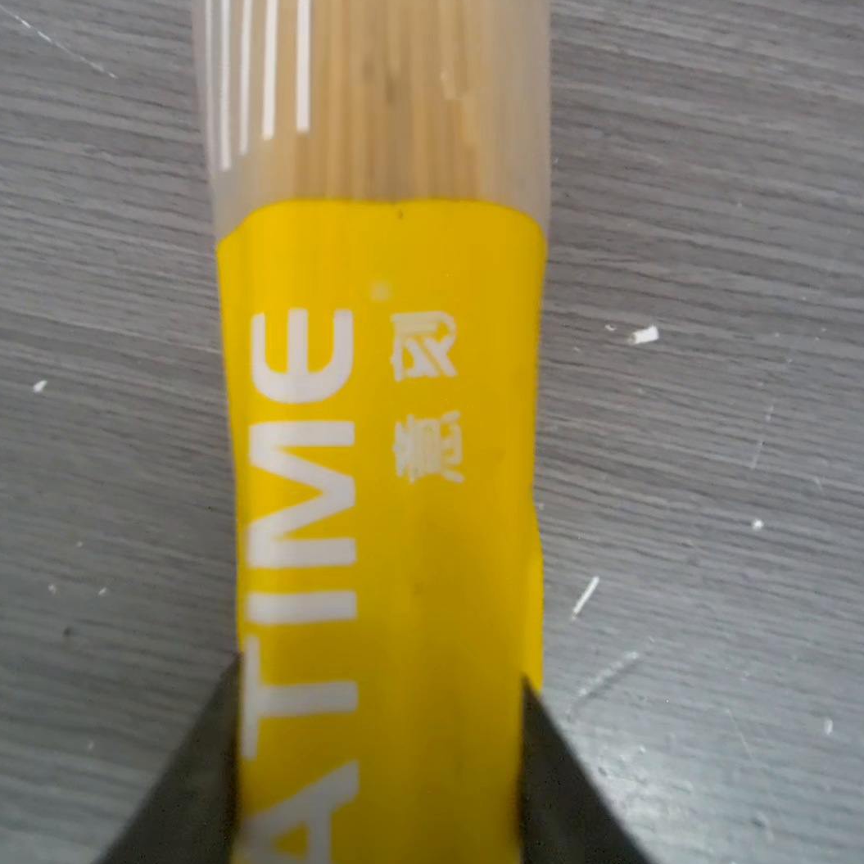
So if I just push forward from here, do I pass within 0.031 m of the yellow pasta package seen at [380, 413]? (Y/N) N
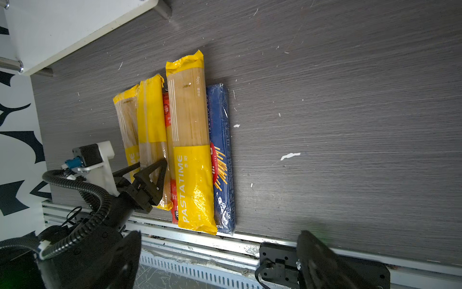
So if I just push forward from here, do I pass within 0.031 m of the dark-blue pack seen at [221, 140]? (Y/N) N
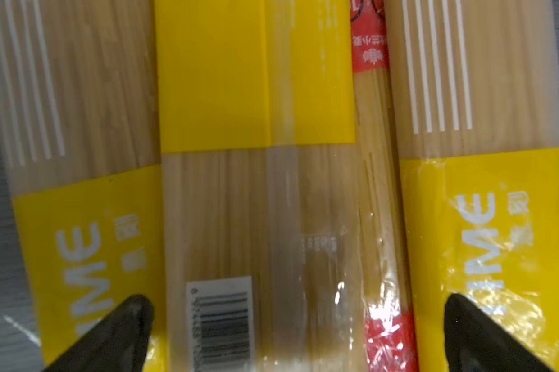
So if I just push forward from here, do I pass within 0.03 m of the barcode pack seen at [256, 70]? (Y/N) N
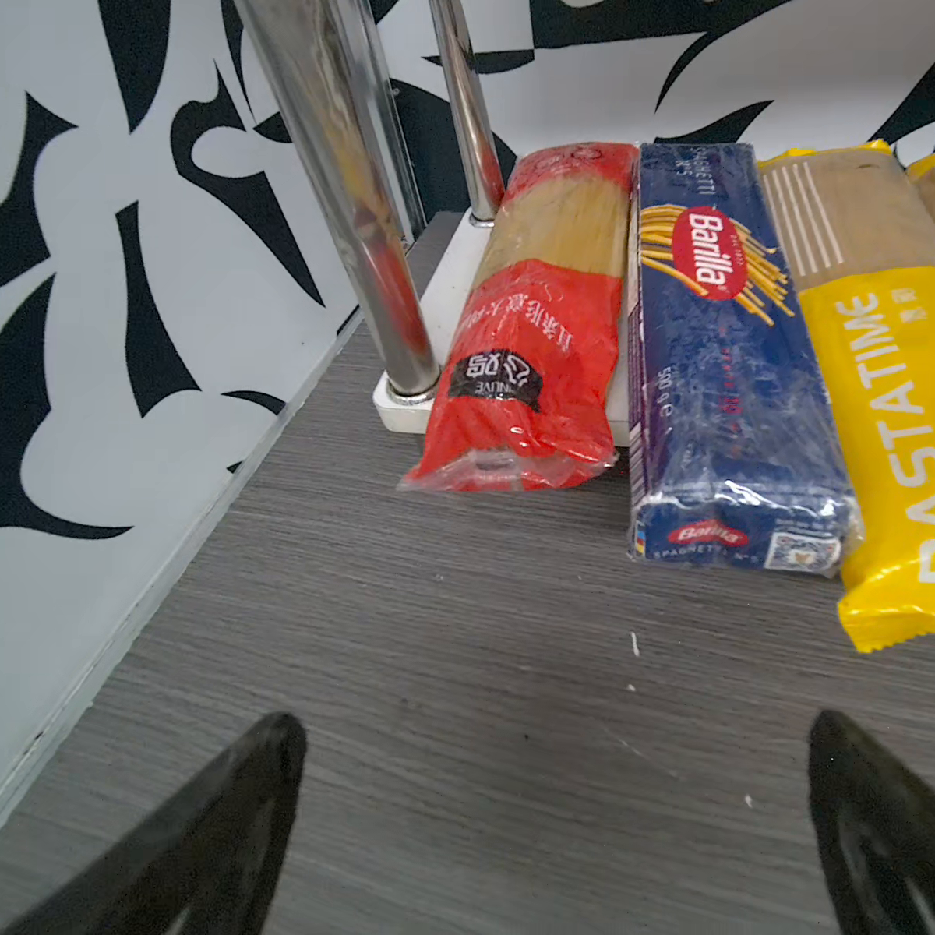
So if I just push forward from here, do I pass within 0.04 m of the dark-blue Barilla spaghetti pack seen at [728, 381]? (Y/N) N
